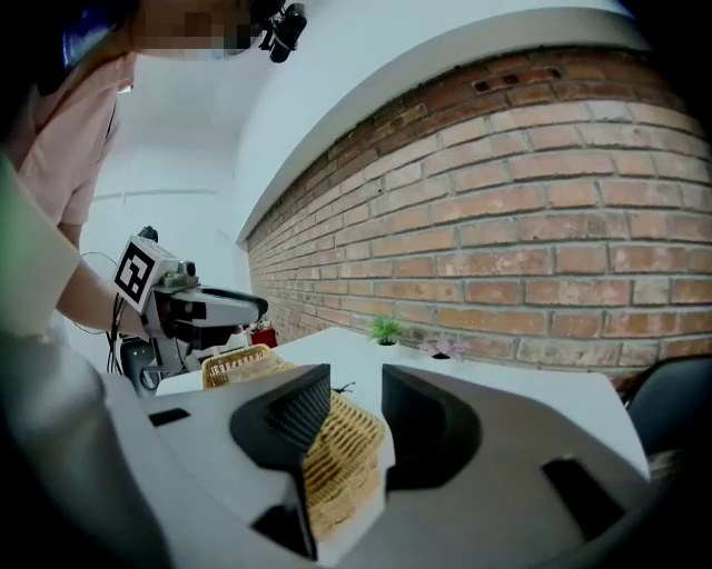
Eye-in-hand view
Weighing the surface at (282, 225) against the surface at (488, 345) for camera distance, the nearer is the surface at (488, 345).
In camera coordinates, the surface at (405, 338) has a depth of 17.3 inches.
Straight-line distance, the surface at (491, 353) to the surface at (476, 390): 13.0 inches.
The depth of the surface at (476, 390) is 2.6 inches.
